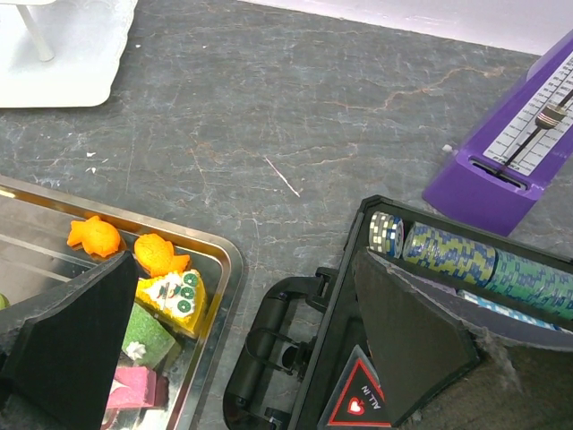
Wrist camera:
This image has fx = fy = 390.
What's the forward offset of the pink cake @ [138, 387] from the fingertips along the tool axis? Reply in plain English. I'd say 0.2 inches.
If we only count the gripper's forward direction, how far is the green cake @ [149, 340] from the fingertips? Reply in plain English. Estimated 1.5 inches.
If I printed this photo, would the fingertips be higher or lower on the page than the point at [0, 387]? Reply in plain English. In the photo, the fingertips appear higher than the point at [0, 387].
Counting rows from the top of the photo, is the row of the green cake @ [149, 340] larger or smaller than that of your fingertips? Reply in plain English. The row number is larger for the green cake @ [149, 340].
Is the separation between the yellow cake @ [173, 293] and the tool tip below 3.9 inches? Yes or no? No.
